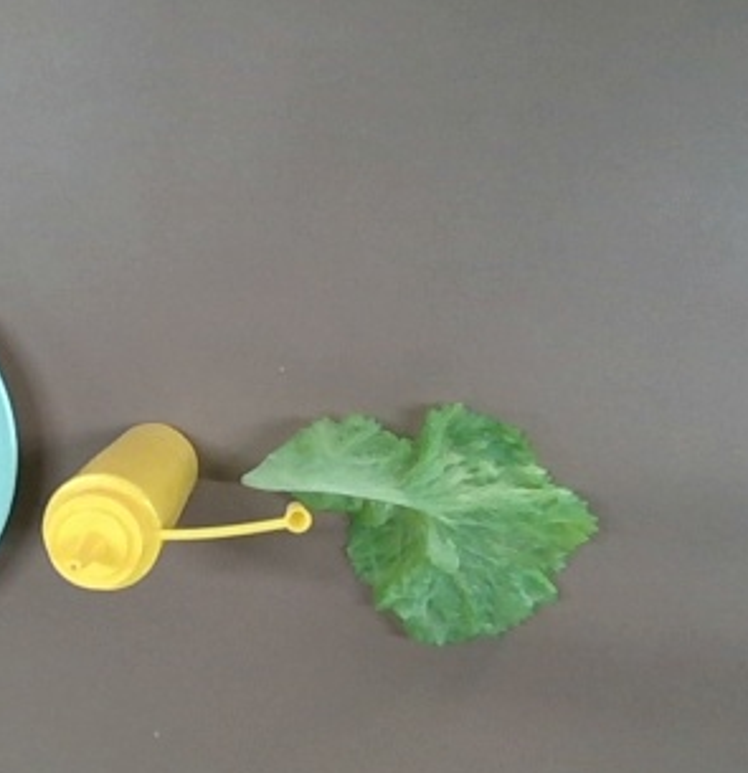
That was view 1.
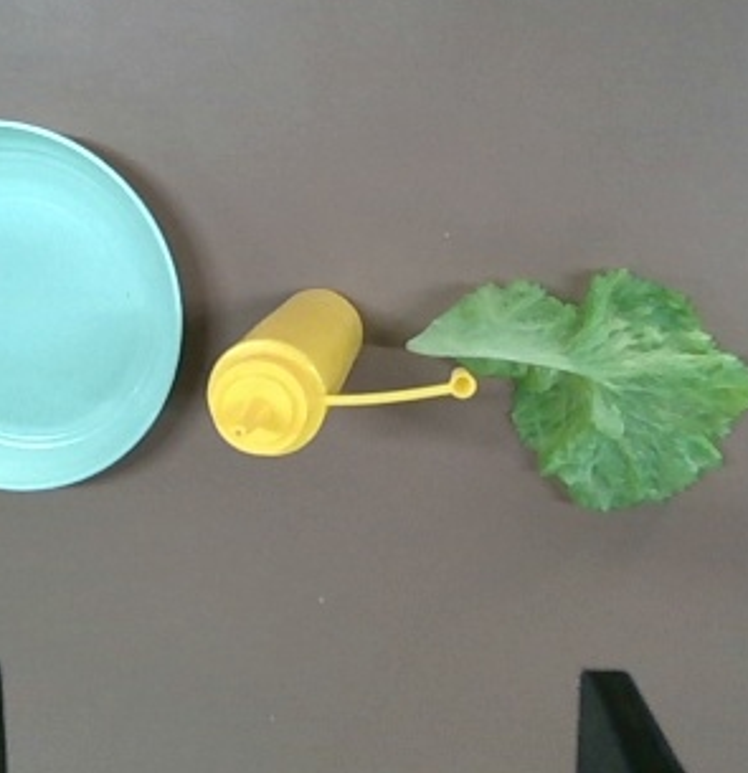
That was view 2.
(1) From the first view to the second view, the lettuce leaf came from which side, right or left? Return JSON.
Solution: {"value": "left"}
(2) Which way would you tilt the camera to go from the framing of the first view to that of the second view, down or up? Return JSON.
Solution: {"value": "down"}
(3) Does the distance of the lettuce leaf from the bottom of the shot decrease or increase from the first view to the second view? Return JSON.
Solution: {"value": "increase"}
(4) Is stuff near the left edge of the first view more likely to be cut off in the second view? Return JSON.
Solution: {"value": "no"}
